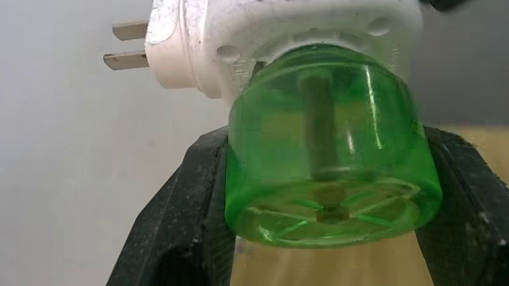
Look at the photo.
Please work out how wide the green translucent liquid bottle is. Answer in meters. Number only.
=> 0.037
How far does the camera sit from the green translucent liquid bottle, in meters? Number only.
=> 0.061
